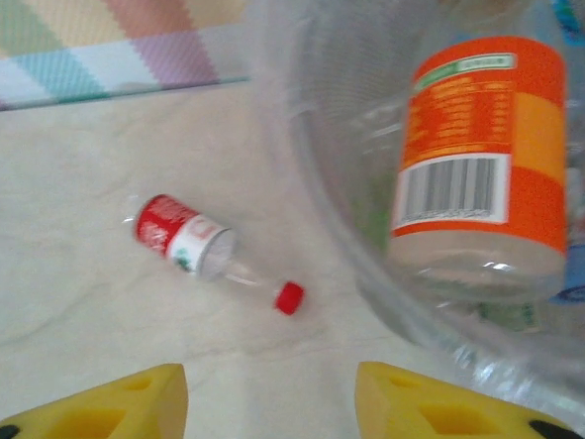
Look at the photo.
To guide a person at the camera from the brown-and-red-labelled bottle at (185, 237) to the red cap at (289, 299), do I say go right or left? right
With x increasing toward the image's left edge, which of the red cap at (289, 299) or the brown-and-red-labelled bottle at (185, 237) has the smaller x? the red cap
